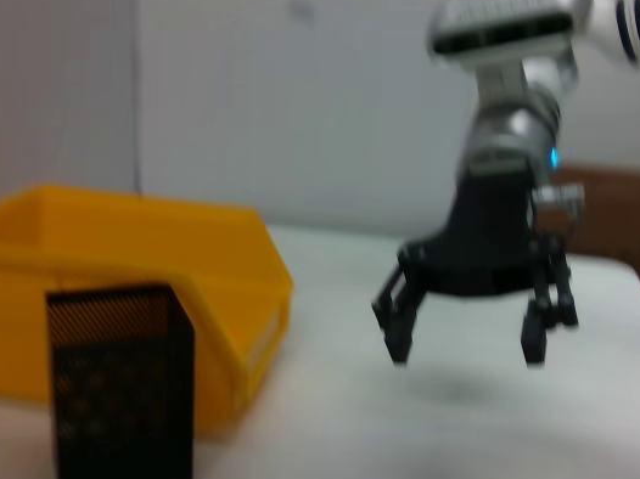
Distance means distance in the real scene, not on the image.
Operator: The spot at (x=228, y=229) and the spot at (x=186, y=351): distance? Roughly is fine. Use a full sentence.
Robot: Going straight from the spot at (x=228, y=229) to the spot at (x=186, y=351) covers 0.19 metres.
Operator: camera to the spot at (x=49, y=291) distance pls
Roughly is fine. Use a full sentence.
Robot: The range from the camera to the spot at (x=49, y=291) is 0.42 metres.
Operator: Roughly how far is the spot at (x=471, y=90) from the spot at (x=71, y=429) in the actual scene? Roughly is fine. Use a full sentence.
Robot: Measured point to point, the spot at (x=471, y=90) and the spot at (x=71, y=429) are 0.63 metres apart.
